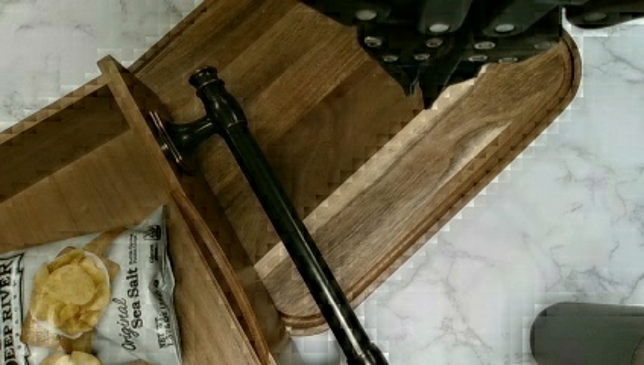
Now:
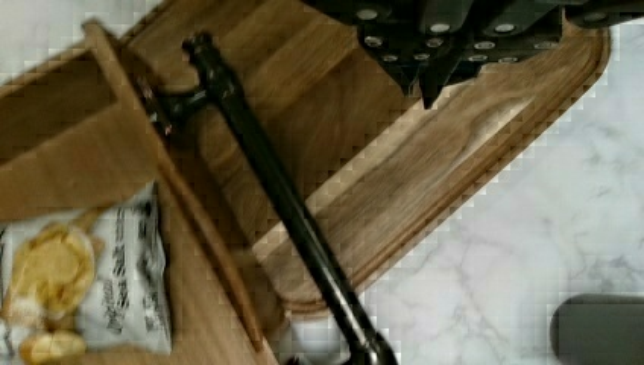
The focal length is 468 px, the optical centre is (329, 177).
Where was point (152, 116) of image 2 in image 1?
[163, 146]
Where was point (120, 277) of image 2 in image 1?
[134, 298]
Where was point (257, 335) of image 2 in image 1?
[263, 349]
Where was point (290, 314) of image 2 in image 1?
[291, 328]
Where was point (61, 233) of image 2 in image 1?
[77, 257]
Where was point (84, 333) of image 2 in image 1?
[100, 353]
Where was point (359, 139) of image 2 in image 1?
[350, 163]
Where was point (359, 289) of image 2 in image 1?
[355, 302]
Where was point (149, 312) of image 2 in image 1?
[161, 330]
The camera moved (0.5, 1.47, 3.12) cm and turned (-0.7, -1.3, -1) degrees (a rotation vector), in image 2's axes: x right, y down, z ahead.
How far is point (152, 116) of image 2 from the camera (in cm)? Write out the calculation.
Same point in image 1: (163, 146)
Lens distortion: small
With the camera's turn undone = (163, 146) rotated by (0.7, 1.3, 1) degrees = (175, 138)
Parallax in x = 175 - 152 = 23 px
Pixels from centre = 175 - 329 = -154 px
Depth = (focal length * move right - pixels from centre * move ahead) / parallax = (468 * 0.5 - (-154) * 3.12) / 23 = (234 - (-480.48)) / 23 = 714.48 / 23 = 31.1 cm
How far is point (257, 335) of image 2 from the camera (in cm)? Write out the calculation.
Same point in image 1: (263, 349)
Lens distortion: small
With the camera's turn undone = (263, 349) rotated by (0.7, 1.3, 1) degrees = (271, 341)
Parallax in x = 271 - 257 = 14 px
Pixels from centre = 271 - 329 = -58 px
Depth = (focal length * move right - pixels from centre * move ahead) / parallax = (468 * 0.5 - (-58) * 3.12) / 14 = (234 - (-180.96)) / 14 = 414.96 / 14 = 29.6 cm
